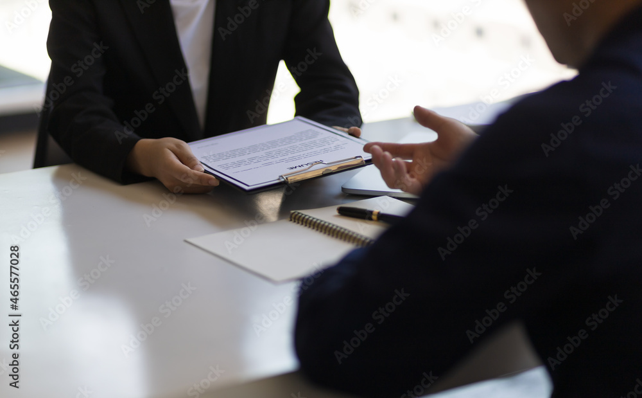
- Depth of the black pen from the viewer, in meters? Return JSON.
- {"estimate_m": 1.35}
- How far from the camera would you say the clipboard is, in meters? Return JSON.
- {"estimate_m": 1.53}
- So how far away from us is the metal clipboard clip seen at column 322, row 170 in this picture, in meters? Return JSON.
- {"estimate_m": 1.46}
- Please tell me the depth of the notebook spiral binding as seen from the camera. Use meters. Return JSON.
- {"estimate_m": 1.30}
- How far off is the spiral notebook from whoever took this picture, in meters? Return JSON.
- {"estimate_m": 1.29}
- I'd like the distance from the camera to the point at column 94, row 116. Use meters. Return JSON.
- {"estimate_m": 1.69}
